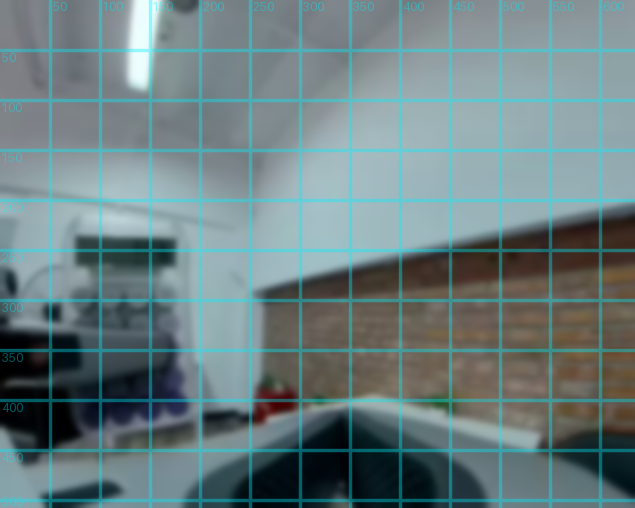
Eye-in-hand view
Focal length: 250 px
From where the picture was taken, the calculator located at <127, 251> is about 15.6 cm away.
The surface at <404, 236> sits 101.2 cm from the camera.
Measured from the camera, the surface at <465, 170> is 81.7 cm away.
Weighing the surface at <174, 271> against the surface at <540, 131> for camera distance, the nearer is the surface at <174, 271>.
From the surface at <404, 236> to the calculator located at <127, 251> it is 99.3 cm.
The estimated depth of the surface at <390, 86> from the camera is 127.7 cm.
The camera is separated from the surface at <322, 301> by 169.5 cm.
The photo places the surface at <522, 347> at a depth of 63.5 cm.
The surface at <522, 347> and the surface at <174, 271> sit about 95.7 cm from each other.
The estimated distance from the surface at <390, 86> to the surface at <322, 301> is 140.4 cm.
